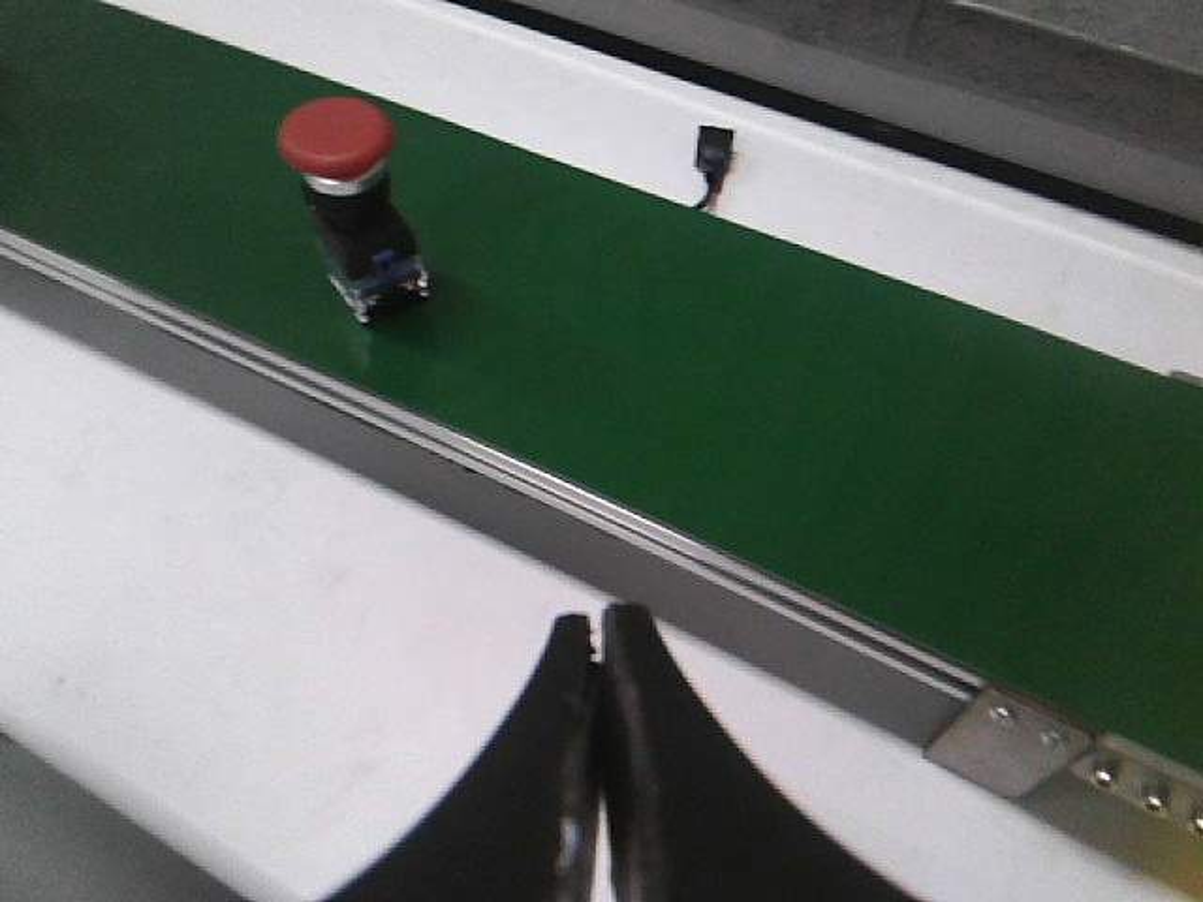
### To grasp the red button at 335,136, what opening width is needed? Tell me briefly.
Looks like 3.5 cm.

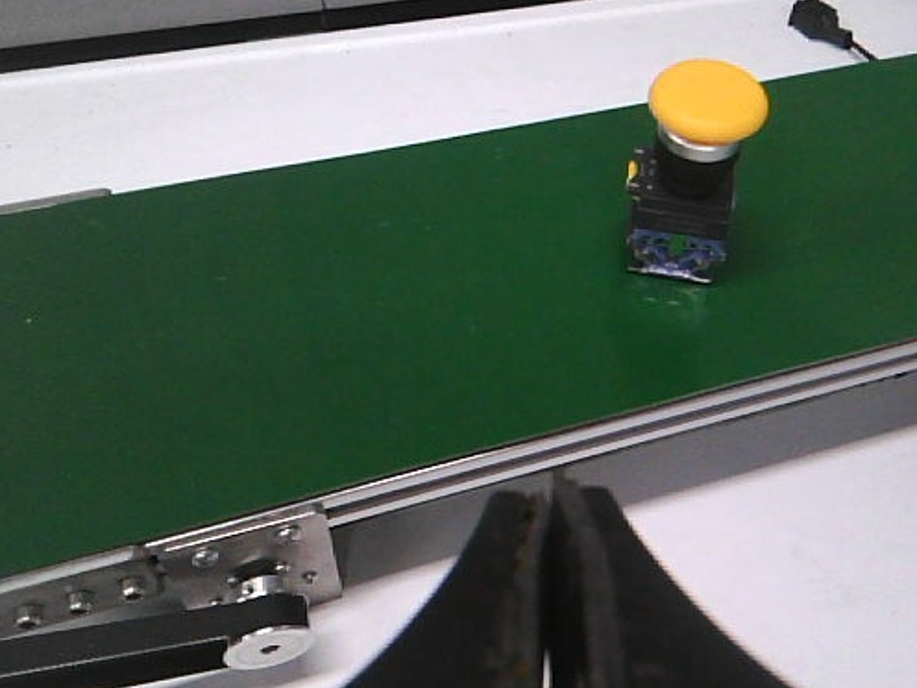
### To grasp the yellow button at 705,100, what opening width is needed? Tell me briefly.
Looks like 3.8 cm.

